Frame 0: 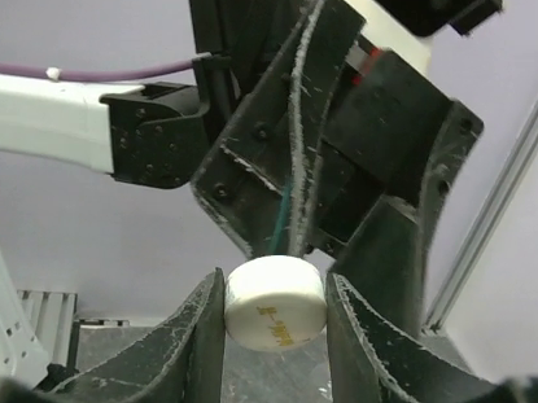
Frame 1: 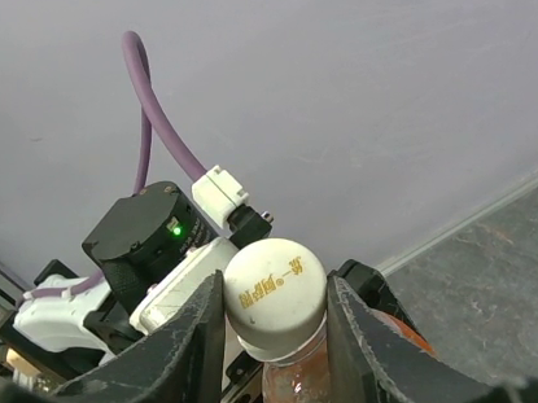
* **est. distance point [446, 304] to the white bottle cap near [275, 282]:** 623 mm.
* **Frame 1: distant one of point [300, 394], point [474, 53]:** Point [474, 53].
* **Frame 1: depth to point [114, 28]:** 584 mm.
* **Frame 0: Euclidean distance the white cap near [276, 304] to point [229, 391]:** 678 mm.
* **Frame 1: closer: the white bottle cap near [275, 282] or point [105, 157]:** The white bottle cap near [275, 282].
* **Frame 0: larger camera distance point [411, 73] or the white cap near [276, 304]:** Point [411, 73].
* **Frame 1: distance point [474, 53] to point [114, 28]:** 483 mm.
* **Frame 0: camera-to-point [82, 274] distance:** 840 mm.
